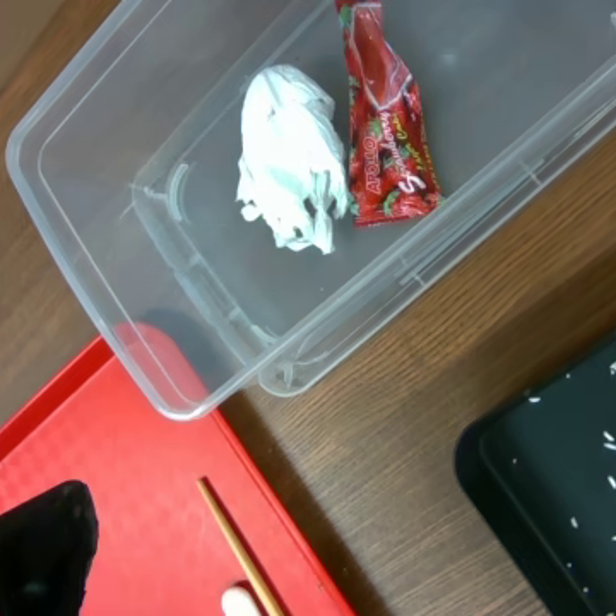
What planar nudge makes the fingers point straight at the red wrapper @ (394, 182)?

right: 1.7 centimeters / up: 0.5 centimeters

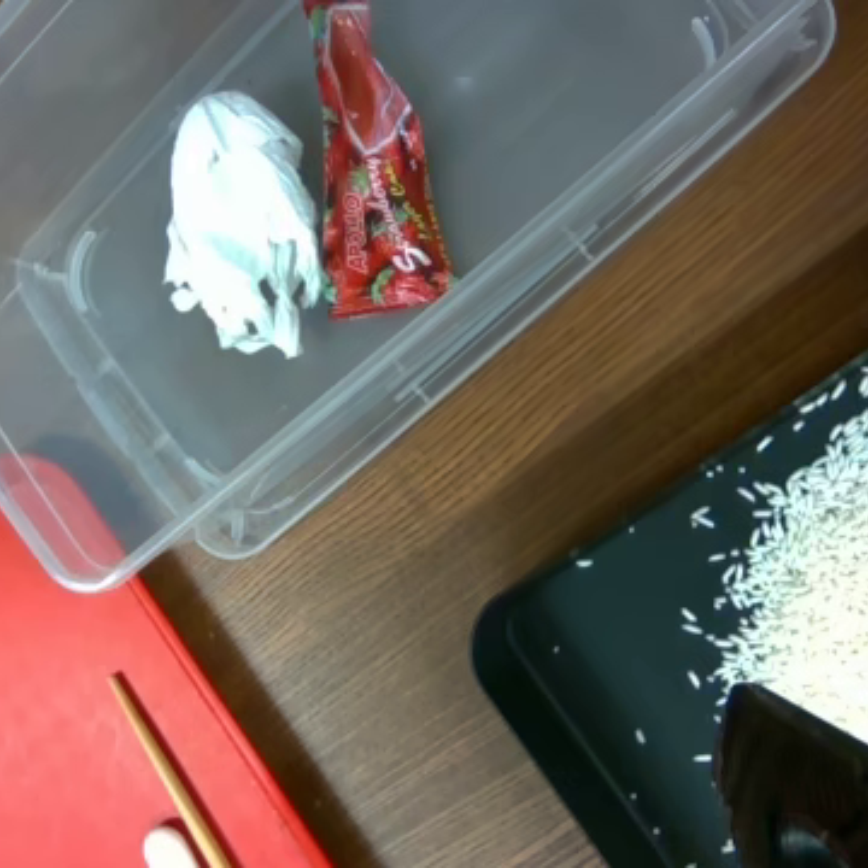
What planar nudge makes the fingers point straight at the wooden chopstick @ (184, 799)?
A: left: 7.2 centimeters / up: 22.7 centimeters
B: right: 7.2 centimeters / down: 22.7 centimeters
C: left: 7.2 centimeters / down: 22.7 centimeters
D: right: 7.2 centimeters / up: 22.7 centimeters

C

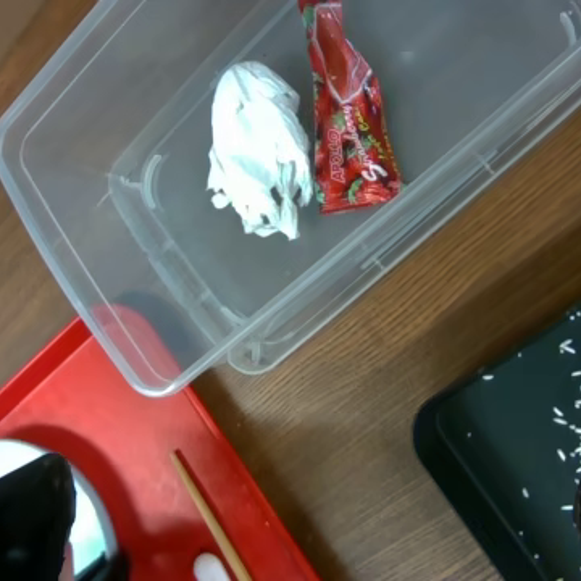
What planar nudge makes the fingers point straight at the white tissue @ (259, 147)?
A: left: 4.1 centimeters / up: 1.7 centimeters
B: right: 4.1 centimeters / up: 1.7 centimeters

A

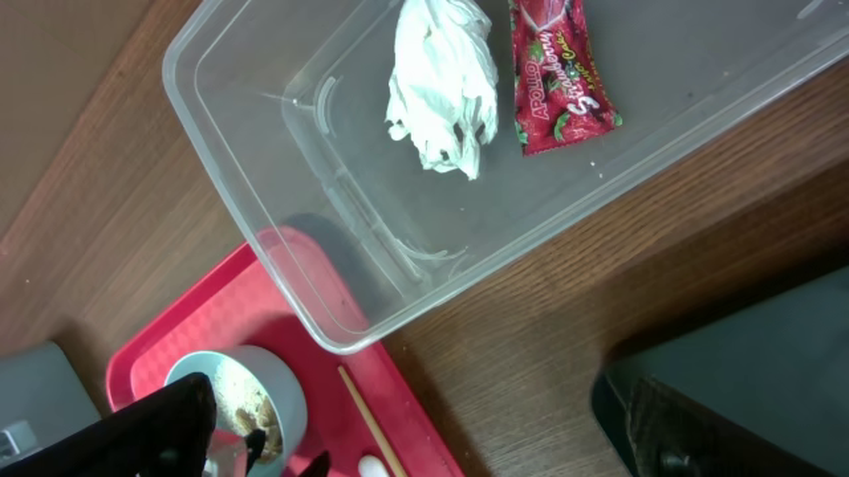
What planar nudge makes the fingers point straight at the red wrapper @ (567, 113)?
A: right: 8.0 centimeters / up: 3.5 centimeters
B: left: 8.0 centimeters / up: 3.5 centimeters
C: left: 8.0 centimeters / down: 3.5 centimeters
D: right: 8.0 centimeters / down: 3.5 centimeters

A

